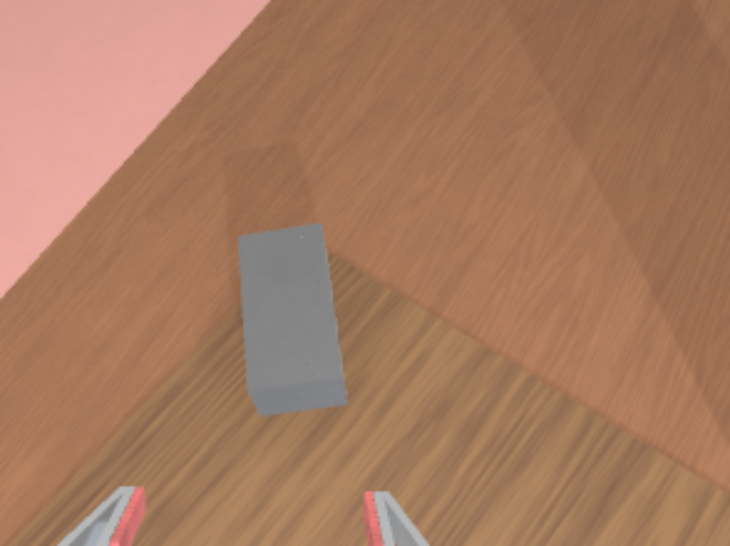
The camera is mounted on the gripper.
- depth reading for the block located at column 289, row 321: 33.7 cm
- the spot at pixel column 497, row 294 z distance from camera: 38.6 cm
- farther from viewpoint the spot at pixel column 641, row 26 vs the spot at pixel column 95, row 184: The spot at pixel column 95, row 184
